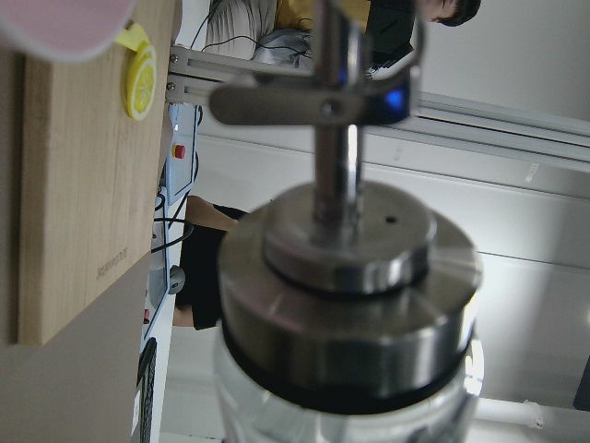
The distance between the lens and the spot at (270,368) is 0.158 m.
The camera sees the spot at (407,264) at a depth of 0.153 m.
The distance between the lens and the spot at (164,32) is 0.445 m.
